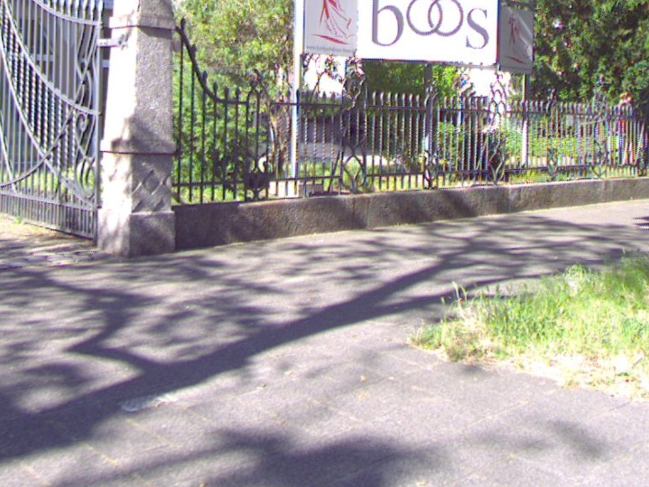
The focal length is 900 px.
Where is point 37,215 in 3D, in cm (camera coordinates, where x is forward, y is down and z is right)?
(877, -25, -288)

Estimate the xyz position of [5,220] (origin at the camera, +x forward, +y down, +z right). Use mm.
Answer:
(9003, -207, -3294)

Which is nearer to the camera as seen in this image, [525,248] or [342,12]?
[525,248]

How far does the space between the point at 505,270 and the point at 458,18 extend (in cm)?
535

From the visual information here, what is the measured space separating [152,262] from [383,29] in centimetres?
586

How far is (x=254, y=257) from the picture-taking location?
25.3 feet

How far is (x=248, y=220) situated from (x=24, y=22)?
307cm

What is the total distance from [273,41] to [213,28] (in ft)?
3.16

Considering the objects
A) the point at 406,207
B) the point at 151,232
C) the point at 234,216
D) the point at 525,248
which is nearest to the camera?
the point at 151,232

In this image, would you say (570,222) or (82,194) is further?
(570,222)

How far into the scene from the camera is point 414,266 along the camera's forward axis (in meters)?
7.80

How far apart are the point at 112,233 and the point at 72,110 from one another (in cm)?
131

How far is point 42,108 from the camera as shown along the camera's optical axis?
8.66 metres

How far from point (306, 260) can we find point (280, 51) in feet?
17.3

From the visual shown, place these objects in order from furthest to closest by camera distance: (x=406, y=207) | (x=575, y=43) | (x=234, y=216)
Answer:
1. (x=575, y=43)
2. (x=406, y=207)
3. (x=234, y=216)

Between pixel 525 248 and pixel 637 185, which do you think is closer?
pixel 525 248

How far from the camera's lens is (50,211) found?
28.1 ft

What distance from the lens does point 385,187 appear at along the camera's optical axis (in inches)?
483

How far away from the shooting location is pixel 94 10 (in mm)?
7745

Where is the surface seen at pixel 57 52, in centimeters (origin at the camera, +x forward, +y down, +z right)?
(836, -177, -259)

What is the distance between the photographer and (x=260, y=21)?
1181 cm

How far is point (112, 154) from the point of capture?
767 cm

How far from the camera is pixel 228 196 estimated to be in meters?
10.2
